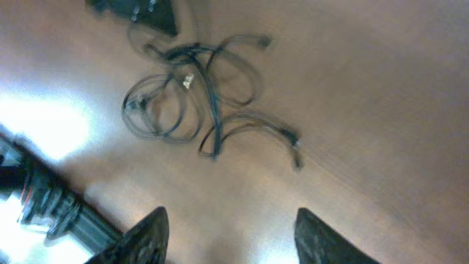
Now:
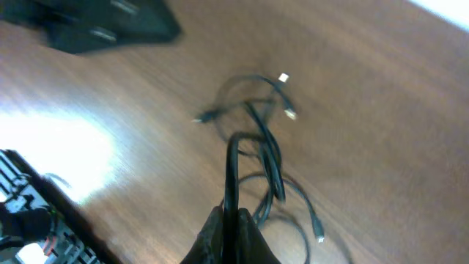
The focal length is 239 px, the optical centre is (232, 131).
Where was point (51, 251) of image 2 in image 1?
[28, 201]
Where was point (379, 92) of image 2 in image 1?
[333, 24]
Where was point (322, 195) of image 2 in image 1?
[286, 122]
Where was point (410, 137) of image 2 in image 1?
[361, 62]
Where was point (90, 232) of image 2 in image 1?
[68, 185]
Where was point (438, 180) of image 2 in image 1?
[388, 98]
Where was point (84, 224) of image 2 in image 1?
[61, 178]
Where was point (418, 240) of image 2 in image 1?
[373, 152]
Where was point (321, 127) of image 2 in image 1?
[282, 60]
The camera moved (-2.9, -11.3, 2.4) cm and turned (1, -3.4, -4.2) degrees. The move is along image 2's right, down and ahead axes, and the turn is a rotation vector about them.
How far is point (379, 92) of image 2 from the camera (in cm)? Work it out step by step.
Match in image 1: (333, 24)
Lens distortion: small
Corrected for the turn = (333, 24) rotated by (-1, 3.4, 4.2) degrees = (357, 34)
Parallax in y = 34 - 92 = -58 px
Pixels from centre = 34 - 131 = -97 px
Depth = (focal length · move down - pixels from centre · move ahead) / parallax = (239 · (-11.3) - (-97) · 2.4) / (-58) = (-2700.7 - (-232.8)) / (-58) = -2467.9 / (-58) = 42.6 cm
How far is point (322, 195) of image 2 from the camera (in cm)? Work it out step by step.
Match in image 1: (286, 122)
Lens distortion: small
Corrected for the turn = (286, 122) rotated by (-1, 3.4, 4.2) degrees = (301, 131)
Parallax in y = 131 - 195 = -64 px
Pixels from centre = 131 - 131 = 0 px
Depth = (focal length · move down - pixels from centre · move ahead) / parallax = (239 · (-11.3) - 0 · 2.4) / (-64) = (-2700.7 - 0) / (-64) = -2700.7 / (-64) = 42.2 cm
